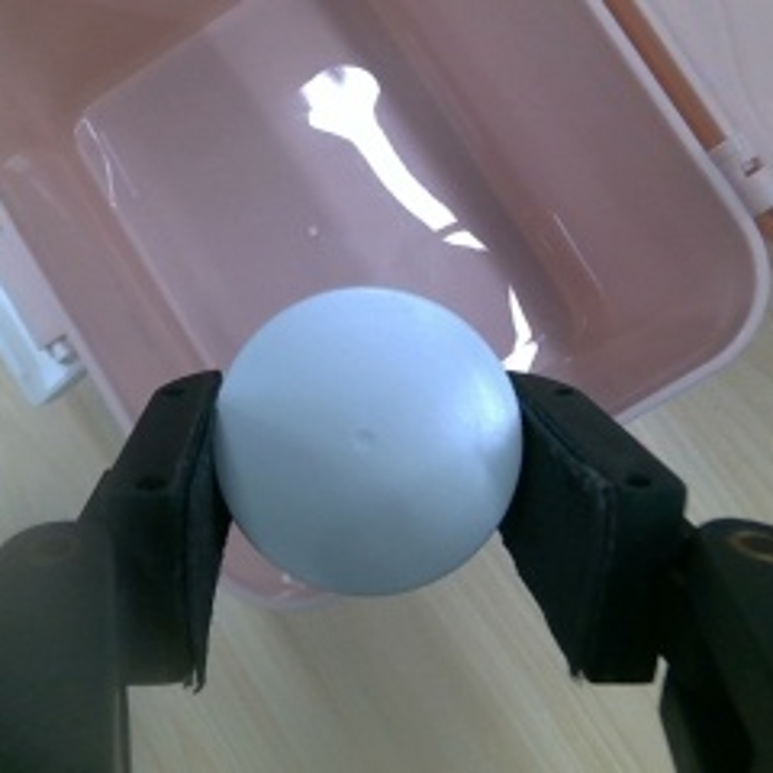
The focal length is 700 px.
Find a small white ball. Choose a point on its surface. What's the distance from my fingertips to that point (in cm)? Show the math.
Where the fingertips would meet: pixel (353, 439), depth ≈ 11.2 cm
Small white ball: pixel (368, 429), depth ≈ 8.8 cm
Forward = object depth - fingertip depth = 8.8 - 11.2 = -2.4 cm
Right of the fingertips ≈ 0.0 cm
Down from the fingertips ≈ -0.3 cm
Straight-line distance = sqrt(forward^2 + right^2 + down^2) = sqrt((-2.4)^2 + 0.0^2 + (-0.3)^2) = 2.4 cm
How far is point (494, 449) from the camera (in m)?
0.089
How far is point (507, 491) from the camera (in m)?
0.091
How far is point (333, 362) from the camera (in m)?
0.091
